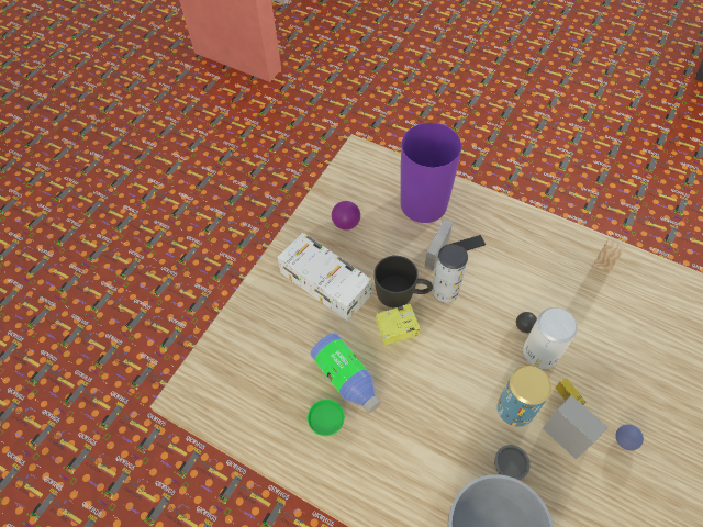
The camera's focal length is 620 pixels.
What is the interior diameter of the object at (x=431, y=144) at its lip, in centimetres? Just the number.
11.1
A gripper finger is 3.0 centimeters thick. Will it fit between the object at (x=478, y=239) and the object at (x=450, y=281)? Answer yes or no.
Yes
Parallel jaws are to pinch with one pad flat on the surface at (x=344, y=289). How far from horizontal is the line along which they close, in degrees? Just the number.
90
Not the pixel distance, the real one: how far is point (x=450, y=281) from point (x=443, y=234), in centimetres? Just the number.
12.3
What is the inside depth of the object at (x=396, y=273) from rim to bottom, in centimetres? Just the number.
6.3
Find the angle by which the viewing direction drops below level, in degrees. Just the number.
58
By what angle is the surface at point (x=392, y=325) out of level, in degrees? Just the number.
0
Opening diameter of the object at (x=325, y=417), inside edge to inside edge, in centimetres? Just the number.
6.1
